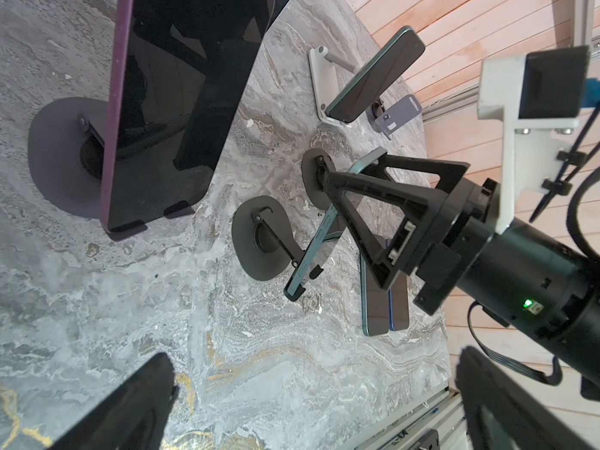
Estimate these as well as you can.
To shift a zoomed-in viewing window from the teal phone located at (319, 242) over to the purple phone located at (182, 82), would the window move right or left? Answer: Left
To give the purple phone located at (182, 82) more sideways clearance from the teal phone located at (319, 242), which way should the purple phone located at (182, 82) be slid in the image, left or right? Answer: Left
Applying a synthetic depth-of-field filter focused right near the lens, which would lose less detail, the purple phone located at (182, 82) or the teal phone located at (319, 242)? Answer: The purple phone
